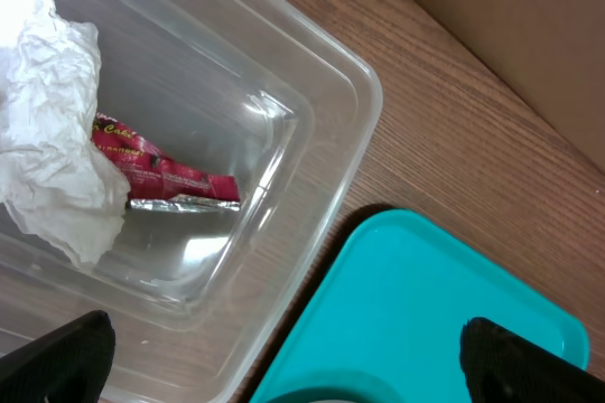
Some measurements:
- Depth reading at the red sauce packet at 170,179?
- 21.9 cm
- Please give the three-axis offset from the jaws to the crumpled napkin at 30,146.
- left by 13.8 cm, up by 1.5 cm, forward by 11.6 cm
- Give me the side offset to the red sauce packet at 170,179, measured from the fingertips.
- left by 7.0 cm
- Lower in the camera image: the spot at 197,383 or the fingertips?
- the spot at 197,383
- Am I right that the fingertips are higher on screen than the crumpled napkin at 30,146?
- no
